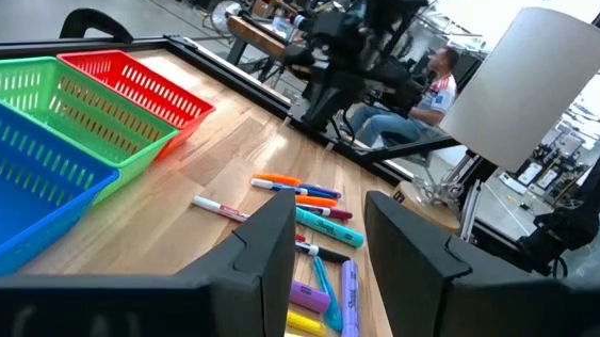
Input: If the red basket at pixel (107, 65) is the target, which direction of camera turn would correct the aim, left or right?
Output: left
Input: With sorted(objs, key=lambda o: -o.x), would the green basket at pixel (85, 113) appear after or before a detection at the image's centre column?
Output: after
